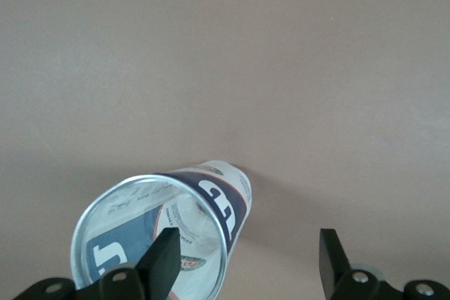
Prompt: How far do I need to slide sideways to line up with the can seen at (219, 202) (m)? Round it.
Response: left 0.02 meters

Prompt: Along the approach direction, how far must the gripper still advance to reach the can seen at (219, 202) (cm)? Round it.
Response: 3 centimeters

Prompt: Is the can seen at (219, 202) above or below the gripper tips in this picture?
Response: above

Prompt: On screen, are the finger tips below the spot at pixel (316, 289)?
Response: no

